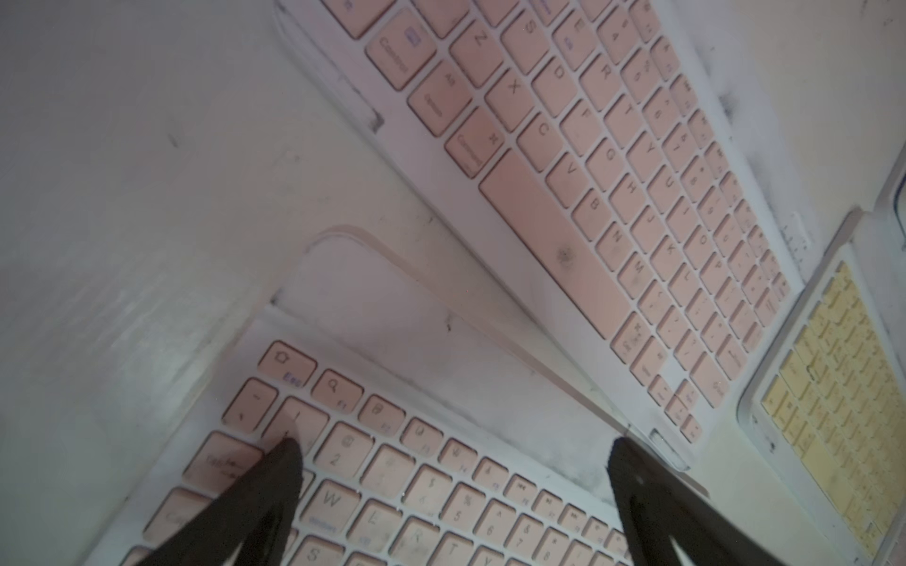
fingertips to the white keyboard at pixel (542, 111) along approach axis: 2.4 in
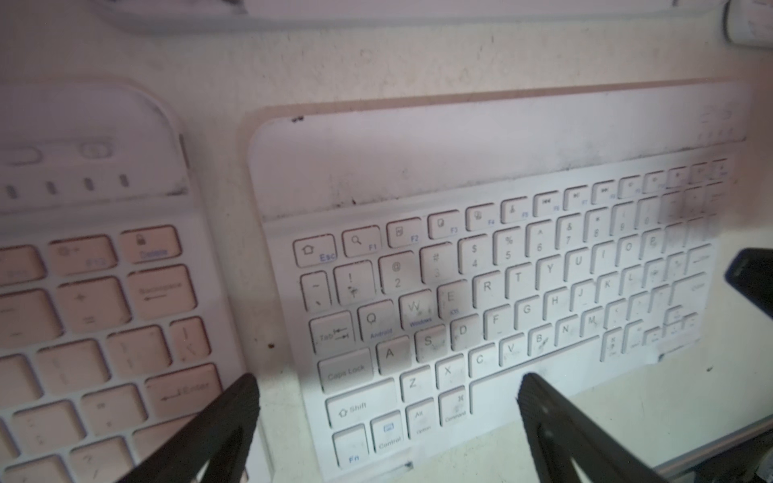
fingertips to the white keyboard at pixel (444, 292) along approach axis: 1.4 in
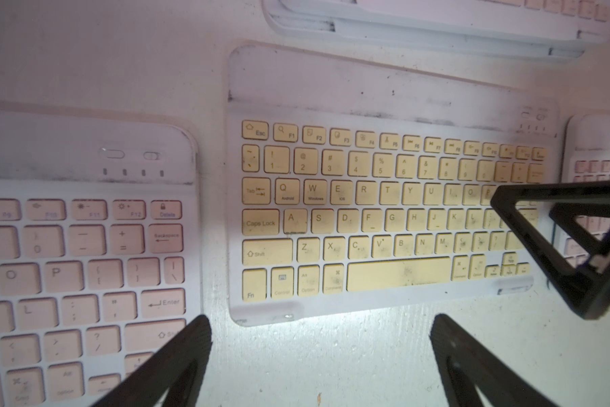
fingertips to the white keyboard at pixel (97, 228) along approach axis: 1.4 in
